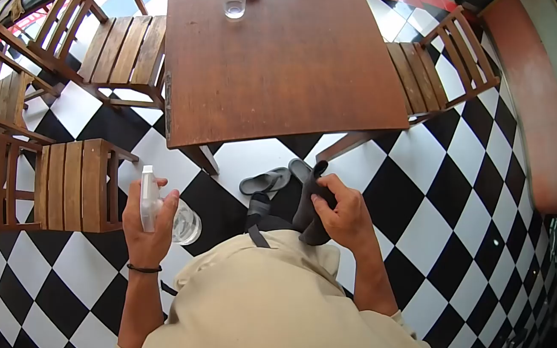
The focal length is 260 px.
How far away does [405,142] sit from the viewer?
5.177 feet

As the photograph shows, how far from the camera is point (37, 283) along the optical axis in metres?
1.082

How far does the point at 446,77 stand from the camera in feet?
5.473

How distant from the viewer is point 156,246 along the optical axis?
0.313 metres

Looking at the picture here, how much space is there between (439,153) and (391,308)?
1653 millimetres

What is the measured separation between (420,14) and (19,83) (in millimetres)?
3286

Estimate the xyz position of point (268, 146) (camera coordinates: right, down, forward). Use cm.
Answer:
(-5.7, -15.3, 146.0)

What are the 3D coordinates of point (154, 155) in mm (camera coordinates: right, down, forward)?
(-682, -110, 1340)

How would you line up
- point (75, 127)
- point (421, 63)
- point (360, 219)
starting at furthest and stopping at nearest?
1. point (75, 127)
2. point (421, 63)
3. point (360, 219)

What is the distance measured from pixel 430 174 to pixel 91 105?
2.360 metres

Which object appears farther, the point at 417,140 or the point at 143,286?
the point at 417,140

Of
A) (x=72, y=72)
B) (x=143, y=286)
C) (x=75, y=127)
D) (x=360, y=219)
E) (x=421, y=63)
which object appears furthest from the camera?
(x=75, y=127)

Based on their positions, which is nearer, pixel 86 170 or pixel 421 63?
pixel 86 170

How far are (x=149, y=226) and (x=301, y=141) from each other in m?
1.396

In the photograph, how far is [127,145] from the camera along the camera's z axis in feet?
4.578

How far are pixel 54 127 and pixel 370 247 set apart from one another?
195.8 cm

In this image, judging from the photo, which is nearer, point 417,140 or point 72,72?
point 72,72

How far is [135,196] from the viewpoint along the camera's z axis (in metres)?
0.313

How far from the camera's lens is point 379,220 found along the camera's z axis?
5.188 feet

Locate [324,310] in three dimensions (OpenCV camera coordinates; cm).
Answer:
(5.6, 15.0, 26.3)

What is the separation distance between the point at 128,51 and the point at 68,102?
2.687 feet

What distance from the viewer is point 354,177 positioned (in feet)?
5.074

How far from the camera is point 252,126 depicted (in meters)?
0.634
